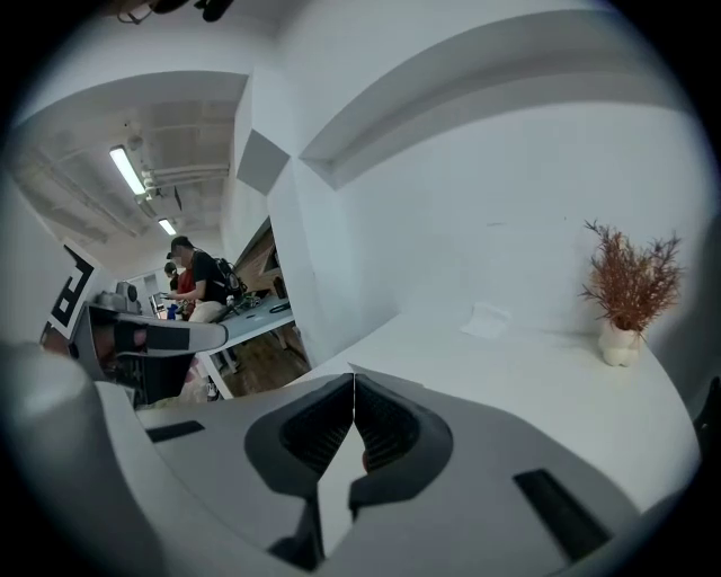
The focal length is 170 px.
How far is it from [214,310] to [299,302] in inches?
36.49

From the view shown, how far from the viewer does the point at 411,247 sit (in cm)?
54.1

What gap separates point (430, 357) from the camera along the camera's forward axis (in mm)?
374

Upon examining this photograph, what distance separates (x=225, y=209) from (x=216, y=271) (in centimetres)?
208.1

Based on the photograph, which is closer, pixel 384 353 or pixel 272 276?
pixel 384 353

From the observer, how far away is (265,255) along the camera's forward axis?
1.686m

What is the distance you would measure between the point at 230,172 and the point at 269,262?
6.933 ft

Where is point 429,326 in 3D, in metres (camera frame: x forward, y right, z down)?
(0.518, 0.226, 0.120)

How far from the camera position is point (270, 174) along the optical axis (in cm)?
68.5

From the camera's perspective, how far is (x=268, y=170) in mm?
664

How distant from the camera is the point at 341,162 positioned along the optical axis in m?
0.633

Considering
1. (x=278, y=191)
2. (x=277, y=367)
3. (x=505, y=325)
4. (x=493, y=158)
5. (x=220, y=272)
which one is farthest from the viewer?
(x=277, y=367)

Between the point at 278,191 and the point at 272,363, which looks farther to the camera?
the point at 272,363

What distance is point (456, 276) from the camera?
1.518 feet

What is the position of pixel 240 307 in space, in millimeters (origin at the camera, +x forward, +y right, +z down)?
(1301, -1031, 158)

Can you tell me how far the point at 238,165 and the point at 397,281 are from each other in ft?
3.233

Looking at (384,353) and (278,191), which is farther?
(278,191)

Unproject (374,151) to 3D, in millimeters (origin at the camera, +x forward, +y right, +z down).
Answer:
(516, 55, -497)

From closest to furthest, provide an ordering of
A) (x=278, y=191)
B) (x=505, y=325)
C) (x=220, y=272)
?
(x=505, y=325) → (x=278, y=191) → (x=220, y=272)

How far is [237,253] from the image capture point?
2.371 meters

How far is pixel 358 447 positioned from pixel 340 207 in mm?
798

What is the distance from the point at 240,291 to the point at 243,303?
49.2cm

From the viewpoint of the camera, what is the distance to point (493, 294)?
0.398 m
